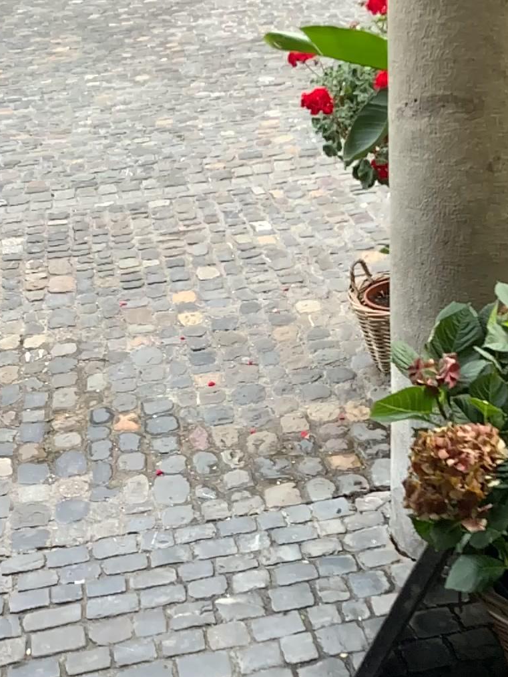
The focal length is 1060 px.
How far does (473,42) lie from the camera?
185 cm

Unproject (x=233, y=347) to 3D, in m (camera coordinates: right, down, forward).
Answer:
(-0.07, 0.03, 3.55)

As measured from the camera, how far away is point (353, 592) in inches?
91.2

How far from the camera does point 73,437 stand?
310 centimetres

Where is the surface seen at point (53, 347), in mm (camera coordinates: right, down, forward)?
(-681, 34, 3685)

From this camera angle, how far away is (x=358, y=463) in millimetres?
2846

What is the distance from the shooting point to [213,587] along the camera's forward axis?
2380mm

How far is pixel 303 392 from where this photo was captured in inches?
127

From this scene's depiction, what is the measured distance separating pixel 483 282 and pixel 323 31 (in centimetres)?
77

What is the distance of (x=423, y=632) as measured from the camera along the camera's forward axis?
212cm

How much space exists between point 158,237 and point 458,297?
2671 mm

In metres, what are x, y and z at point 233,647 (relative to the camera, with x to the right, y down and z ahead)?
(-0.04, 0.64, 2.18)

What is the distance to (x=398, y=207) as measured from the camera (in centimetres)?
210

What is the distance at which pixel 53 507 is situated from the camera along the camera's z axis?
2.77 metres
